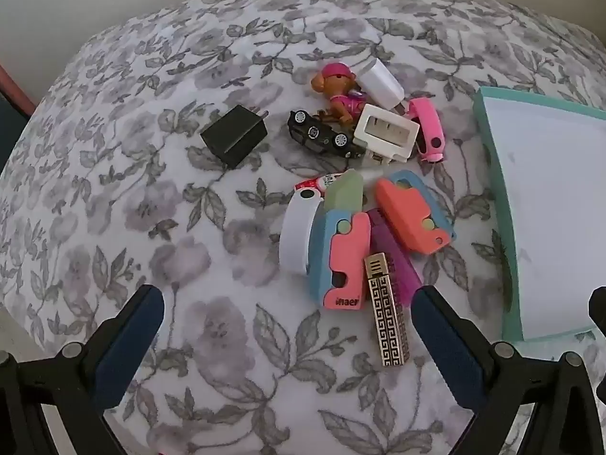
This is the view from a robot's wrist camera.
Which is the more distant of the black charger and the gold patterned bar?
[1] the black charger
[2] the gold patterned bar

[1] the black charger

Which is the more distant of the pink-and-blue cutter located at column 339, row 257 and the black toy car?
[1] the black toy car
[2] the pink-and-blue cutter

[1] the black toy car

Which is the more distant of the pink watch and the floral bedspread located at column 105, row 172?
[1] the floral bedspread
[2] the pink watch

[1] the floral bedspread

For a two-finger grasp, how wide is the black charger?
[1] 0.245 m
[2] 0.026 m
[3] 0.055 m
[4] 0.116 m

[3] 0.055 m

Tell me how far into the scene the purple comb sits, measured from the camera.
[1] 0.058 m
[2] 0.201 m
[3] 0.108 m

[2] 0.201 m

